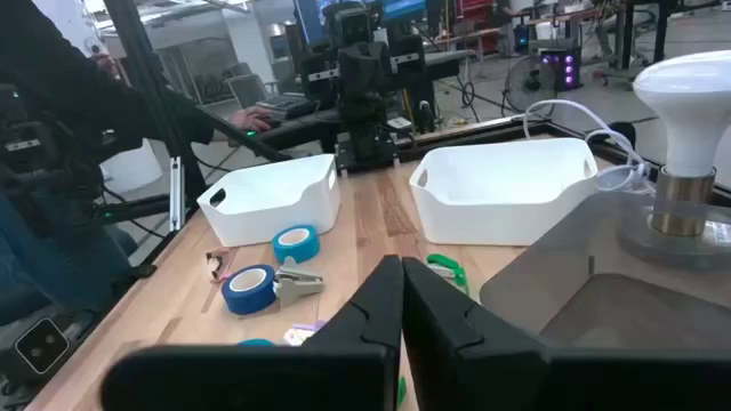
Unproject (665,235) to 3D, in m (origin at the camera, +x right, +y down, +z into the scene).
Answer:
(0.281, 0.027, 0.345)

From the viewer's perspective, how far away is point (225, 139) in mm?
787

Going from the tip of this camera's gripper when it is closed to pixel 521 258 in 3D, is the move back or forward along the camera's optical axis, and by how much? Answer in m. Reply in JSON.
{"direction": "forward", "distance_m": 0.157}

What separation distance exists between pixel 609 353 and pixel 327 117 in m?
1.106

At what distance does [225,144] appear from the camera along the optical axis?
0.839 metres

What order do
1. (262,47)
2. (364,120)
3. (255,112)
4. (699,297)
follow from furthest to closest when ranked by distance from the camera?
1. (262,47)
2. (255,112)
3. (364,120)
4. (699,297)

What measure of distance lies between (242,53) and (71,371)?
411.9 cm

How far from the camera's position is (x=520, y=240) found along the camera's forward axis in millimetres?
416

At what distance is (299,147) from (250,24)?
10.970 ft

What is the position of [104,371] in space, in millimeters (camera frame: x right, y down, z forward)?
(-258, 162, 361)

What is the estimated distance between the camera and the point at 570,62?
4473mm

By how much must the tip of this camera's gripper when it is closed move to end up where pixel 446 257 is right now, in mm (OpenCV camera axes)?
(74, 35, 289)

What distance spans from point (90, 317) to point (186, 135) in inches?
14.96

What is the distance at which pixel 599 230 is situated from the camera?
0.333 meters

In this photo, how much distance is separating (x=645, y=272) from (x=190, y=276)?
0.520m

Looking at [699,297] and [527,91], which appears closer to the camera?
[699,297]

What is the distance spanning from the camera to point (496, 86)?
178.38 inches

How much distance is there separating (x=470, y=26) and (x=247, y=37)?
8.469 ft

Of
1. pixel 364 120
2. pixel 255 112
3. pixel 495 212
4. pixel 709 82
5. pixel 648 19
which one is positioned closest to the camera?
pixel 709 82

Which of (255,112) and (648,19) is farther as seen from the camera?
(648,19)

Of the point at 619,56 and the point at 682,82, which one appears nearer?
the point at 682,82

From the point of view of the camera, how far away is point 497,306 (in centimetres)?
25.7

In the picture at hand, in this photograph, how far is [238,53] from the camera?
3872mm

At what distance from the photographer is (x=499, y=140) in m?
0.766

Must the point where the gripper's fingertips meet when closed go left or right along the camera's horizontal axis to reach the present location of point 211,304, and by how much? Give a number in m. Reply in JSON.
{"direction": "left", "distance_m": 0.192}

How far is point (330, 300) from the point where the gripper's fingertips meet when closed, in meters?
0.302

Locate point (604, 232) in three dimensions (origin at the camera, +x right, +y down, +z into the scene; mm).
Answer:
(217, 23, 336)
